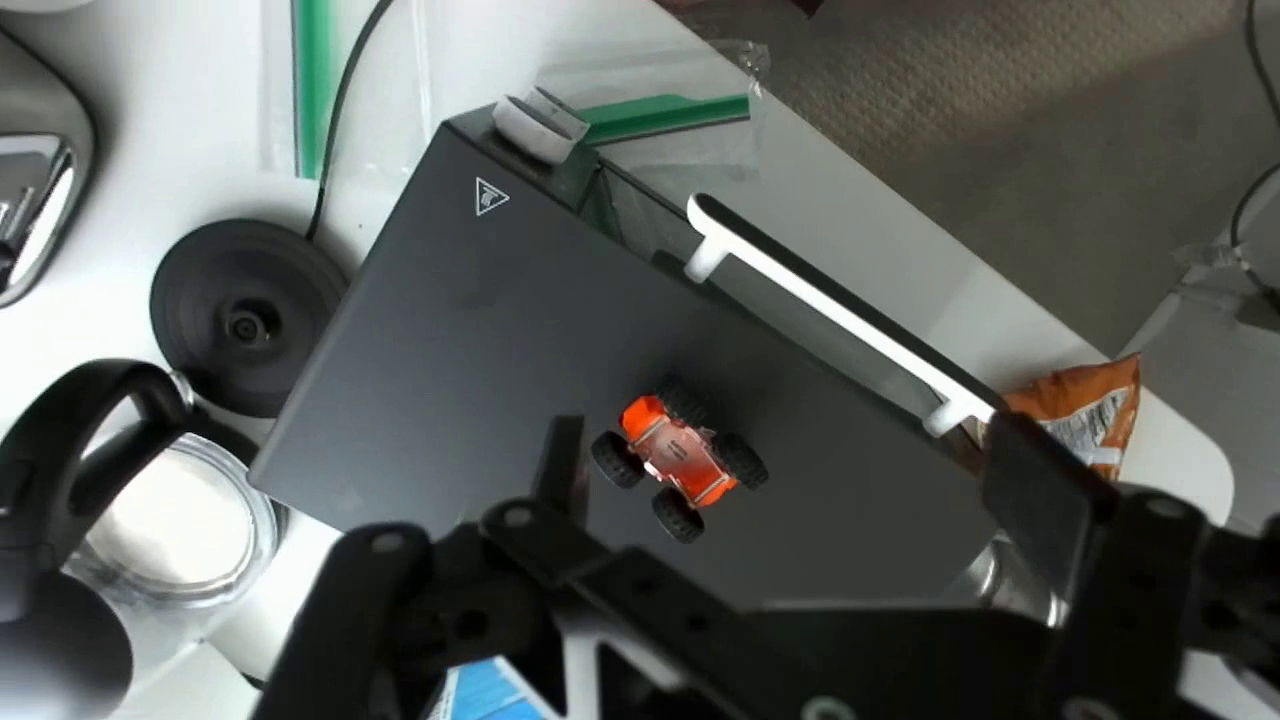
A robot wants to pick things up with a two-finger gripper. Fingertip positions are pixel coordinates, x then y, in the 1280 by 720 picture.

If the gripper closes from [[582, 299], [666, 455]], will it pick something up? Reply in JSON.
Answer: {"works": false, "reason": "finger_hits_object"}

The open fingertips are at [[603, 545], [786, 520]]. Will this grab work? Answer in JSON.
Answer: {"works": false, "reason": "slips"}

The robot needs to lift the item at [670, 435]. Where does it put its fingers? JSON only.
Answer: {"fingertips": [[633, 506], [728, 394]]}

